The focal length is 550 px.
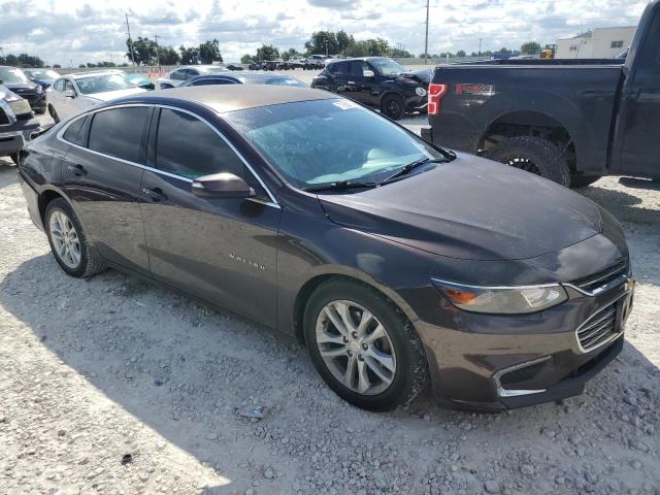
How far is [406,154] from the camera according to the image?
376 cm

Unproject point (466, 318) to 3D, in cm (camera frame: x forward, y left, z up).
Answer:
(247, -62, -32)

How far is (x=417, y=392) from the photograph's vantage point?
2.76 metres

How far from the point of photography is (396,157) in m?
3.68

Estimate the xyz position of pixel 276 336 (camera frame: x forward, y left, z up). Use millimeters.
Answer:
(3318, 321, -540)

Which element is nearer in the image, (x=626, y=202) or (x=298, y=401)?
(x=298, y=401)

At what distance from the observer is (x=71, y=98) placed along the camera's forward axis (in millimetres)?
12578

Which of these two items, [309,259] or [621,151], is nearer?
[309,259]

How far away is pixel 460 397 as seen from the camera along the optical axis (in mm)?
2621

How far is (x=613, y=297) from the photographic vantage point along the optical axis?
8.90 ft

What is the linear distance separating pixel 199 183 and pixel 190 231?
53cm

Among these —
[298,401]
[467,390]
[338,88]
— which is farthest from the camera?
[338,88]

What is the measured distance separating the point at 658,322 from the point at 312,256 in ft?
8.27

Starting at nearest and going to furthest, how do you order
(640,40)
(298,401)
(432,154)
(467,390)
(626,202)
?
(467,390) < (298,401) < (432,154) < (640,40) < (626,202)

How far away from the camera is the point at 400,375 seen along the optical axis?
272cm

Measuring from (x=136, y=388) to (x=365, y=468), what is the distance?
4.98ft

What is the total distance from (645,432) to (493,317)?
3.52 feet

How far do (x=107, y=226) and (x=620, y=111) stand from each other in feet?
15.1

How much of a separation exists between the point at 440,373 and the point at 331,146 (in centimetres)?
161

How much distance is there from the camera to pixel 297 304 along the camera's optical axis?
308cm

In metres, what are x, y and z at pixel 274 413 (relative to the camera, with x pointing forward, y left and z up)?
(3.04, 0.31, -0.92)

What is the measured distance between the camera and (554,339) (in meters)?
2.48

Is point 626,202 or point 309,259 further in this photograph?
point 626,202
